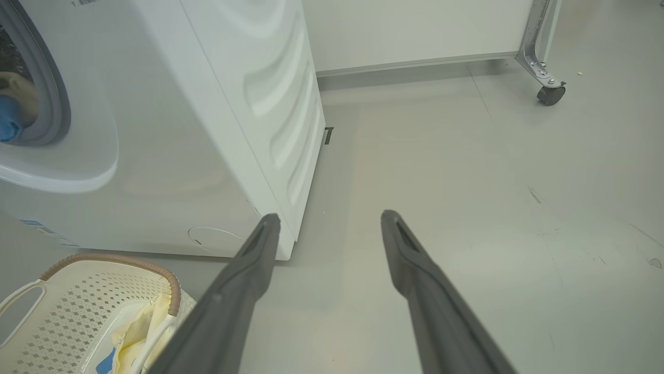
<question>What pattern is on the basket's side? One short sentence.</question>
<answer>It has rows of small holes.</answer>
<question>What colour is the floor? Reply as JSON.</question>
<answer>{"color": "grey"}</answer>
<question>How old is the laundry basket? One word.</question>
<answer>Unknown</answer>
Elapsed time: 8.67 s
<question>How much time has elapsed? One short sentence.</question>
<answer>The elapsed time is 8.67 s.</answer>
<question>If you measured straight from the washing machine at pixel (207, 130) to pixel (602, 21) with a ruler, what would you get? Report lengths in centimeters.</question>
<answer>Best guess: 154.1 cm.</answer>
